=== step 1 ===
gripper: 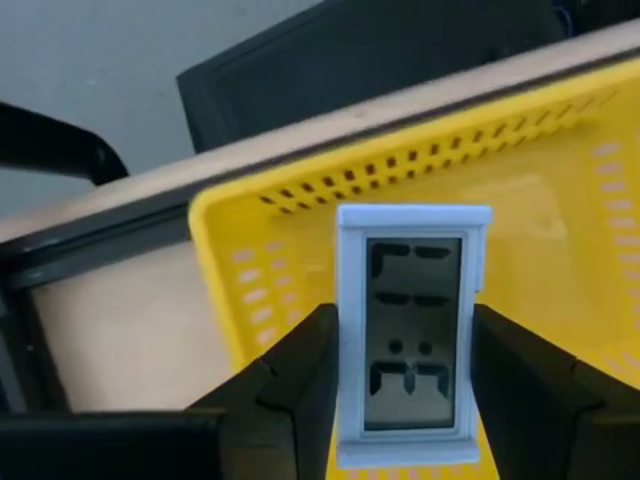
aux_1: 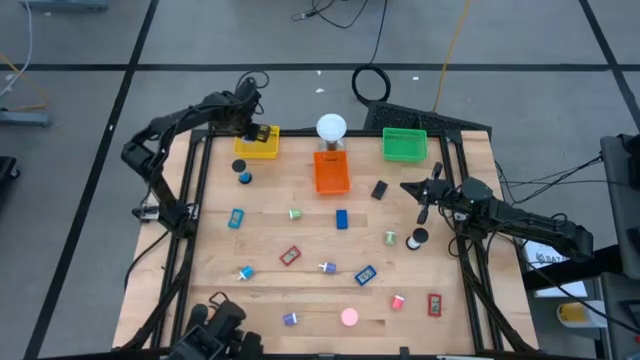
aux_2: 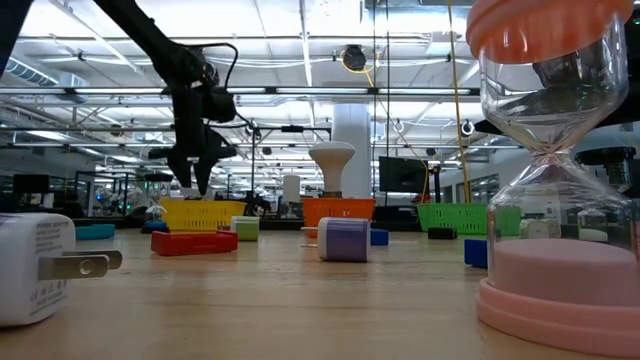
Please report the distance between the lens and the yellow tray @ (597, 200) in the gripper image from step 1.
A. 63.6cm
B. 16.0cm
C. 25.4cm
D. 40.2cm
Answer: B
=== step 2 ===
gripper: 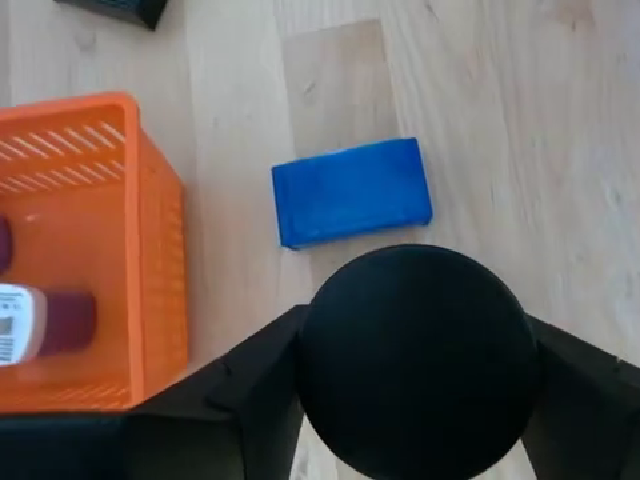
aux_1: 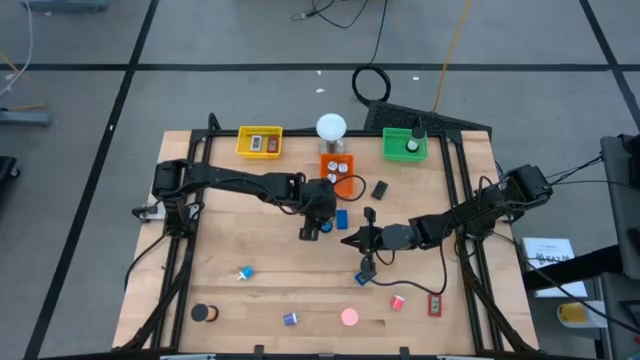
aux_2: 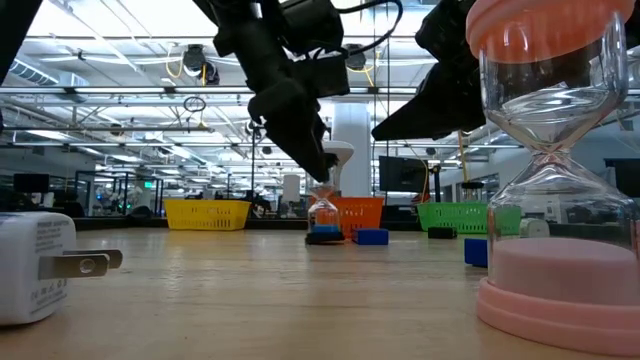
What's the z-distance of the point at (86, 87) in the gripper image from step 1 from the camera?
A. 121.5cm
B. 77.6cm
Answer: B
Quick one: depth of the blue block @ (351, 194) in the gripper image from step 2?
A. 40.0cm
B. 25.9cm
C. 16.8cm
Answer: C
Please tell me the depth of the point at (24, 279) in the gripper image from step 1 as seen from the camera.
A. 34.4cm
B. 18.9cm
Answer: B
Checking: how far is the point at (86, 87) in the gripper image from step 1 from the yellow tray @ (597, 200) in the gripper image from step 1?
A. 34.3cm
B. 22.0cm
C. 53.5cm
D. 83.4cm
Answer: D
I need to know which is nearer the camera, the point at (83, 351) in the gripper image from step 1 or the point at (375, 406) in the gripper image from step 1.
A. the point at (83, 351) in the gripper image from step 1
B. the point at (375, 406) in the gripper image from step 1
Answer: B
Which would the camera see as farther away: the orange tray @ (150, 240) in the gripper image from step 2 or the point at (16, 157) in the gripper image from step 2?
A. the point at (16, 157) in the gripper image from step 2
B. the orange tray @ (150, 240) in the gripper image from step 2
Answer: A
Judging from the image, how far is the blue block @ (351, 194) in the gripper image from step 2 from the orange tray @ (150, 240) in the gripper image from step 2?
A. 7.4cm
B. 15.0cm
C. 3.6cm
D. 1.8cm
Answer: A
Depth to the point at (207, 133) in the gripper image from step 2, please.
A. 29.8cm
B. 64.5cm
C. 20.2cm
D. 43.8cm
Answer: C
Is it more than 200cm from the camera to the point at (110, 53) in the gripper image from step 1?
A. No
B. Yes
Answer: A
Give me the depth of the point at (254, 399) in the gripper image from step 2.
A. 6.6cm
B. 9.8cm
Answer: A
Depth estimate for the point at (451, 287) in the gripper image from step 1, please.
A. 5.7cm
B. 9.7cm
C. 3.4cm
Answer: B
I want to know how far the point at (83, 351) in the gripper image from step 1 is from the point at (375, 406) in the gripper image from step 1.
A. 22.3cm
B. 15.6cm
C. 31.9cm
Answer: B
